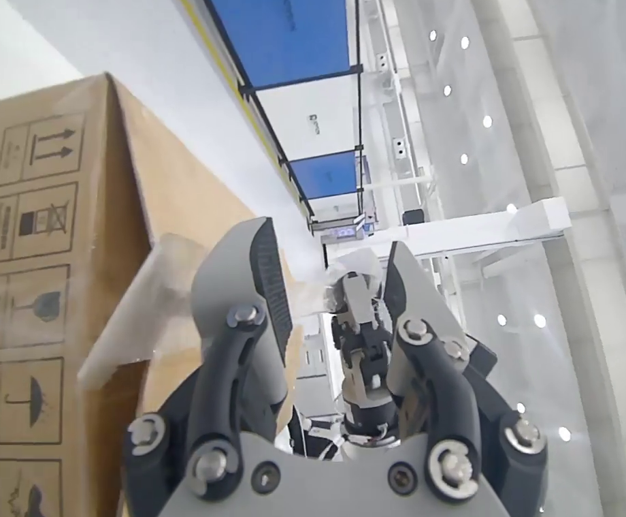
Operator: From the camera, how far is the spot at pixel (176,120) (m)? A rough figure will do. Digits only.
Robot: 1.82
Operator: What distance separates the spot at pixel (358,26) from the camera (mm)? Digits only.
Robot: 2429
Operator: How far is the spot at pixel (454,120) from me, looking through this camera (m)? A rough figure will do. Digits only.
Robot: 7.59
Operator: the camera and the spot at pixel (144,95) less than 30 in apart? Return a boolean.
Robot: false
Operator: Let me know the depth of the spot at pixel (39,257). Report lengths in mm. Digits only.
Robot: 143
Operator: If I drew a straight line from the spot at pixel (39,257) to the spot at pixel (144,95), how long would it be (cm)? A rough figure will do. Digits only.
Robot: 173
